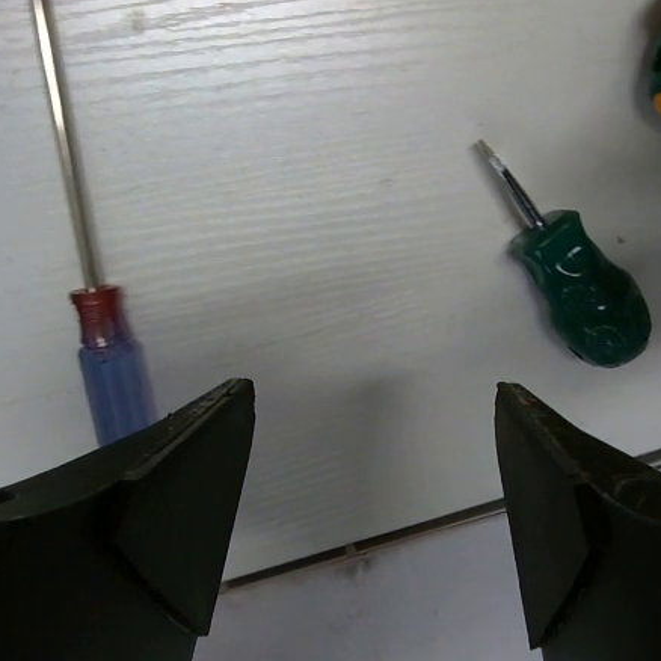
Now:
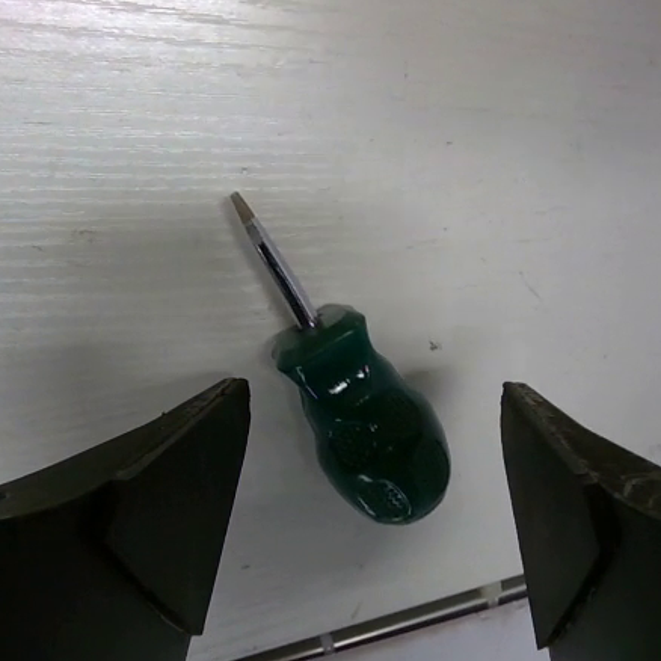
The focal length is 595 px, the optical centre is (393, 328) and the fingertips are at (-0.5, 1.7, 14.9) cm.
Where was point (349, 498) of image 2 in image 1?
[574, 351]
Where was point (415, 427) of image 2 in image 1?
[619, 293]
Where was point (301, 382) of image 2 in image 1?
[538, 264]
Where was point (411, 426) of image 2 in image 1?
[616, 292]
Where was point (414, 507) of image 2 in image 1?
[622, 354]
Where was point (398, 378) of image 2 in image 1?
[602, 258]
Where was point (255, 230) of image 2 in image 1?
[495, 164]
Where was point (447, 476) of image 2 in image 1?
[649, 328]
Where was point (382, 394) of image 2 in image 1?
[594, 268]
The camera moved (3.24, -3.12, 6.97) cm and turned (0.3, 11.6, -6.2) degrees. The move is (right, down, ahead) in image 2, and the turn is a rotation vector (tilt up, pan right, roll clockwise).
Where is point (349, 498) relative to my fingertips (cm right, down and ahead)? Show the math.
In image 1: (574, 351)
Lens distortion: small
Without the rotation = (574, 351) rotated by (-0.3, -11.6, 6.2) degrees = (445, 365)
Disparity in y = 365 − 498 = -133 px
Pixels from centre = 365 − 328 = 37 px
Depth = (focal length × move down − pixels from centre × move ahead) ÷ disparity = (595 × (-3.12) − 37 × 6.97) ÷ (-133) = (-1856.4 − 257.89) ÷ (-133) = -2114.29 ÷ (-133) = 15.9 cm
Right of the camera = (x − centre x) × depth ÷ focal length = (349 − 393) × 15.9 ÷ 595 = -1.2 cm
Down from the camera = (y − centre y) × depth ÷ focal length = (498 − 328) × 15.9 ÷ 595 = 4.5 cm
Offset = (right, down, depth) − fingertips = (-1.2, 4.5, 15.9) − (-0.5, 1.7, 14.9) = (-0.7, 2.8, 1.0) cm
Between the fingers? no
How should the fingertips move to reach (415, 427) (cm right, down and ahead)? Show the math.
In image 1: (619, 293)
Lens distortion: small
Without the rotation = (619, 293) rotated by (-0.3, -11.6, 6.2) degrees = (492, 315)
Disparity in y = 315 − 427 = -112 px
Pixels from centre = 315 − 328 = -13 px
Depth = (focal length × move down − pixels from centre × move ahead) ÷ disparity = (595 × (-3.12) − (-13) × 6.97) ÷ (-112) = (-1856.4 − (-90.61)) ÷ (-112) = -1765.79 ÷ (-112) = 15.8 cm
Right of the camera = (x − centre x) × depth ÷ focal length = (415 − 393) × 15.8 ÷ 595 = 0.6 cm
Down from the camera = (y − centre y) × depth ÷ focal length = (427 − 328) × 15.8 ÷ 595 = 2.6 cm
Offset = (right, down, depth) − fingertips = (0.6, 2.6, 15.8) − (-0.5, 1.7, 14.9) = (1.1, 0.9, 0.9) cm
Between the fingers? maybe
